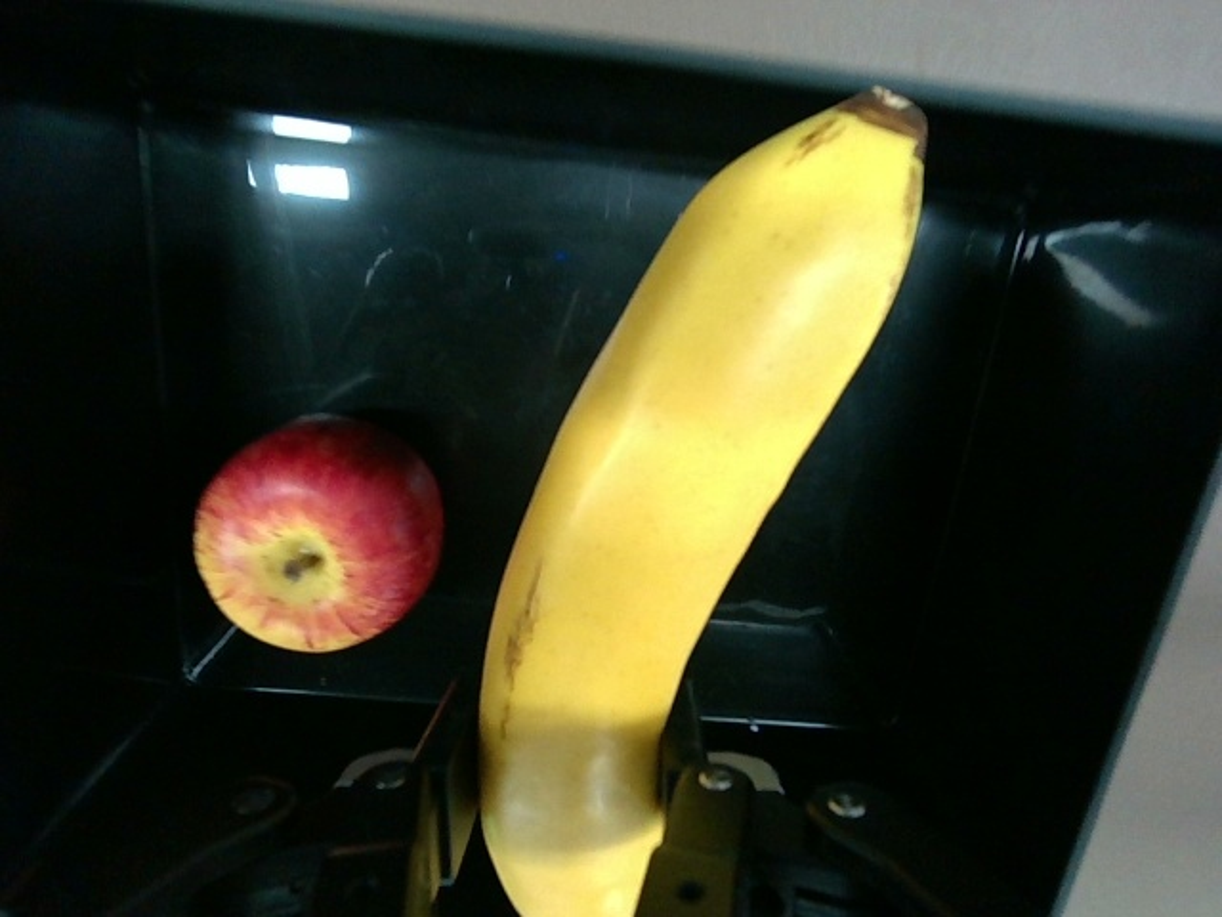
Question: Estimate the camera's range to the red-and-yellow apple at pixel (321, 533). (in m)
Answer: about 0.213 m

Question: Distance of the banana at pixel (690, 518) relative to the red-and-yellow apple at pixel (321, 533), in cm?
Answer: about 13.7 cm

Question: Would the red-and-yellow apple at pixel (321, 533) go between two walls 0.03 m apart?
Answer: no

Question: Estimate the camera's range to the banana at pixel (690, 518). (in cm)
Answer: about 11.6 cm

